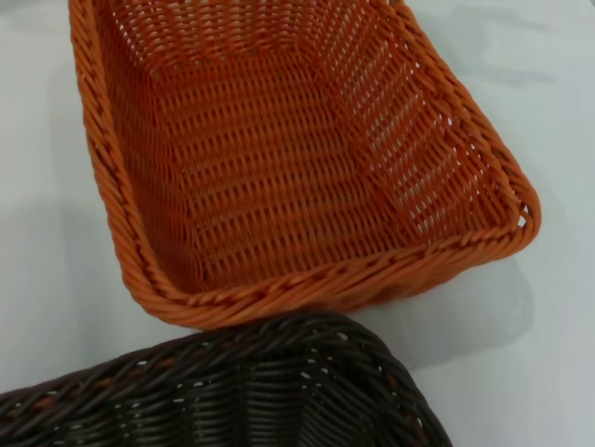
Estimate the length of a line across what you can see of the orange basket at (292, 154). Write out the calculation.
Physical span ~ 20.6 cm
Edges: (95, 170), (488, 120)
Span in pixels = sqrt((488 - 95)**2 + (170 - 120)**2) = 396 px
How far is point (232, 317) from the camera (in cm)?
22.5
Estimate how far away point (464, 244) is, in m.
0.258
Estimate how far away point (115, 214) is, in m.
0.254
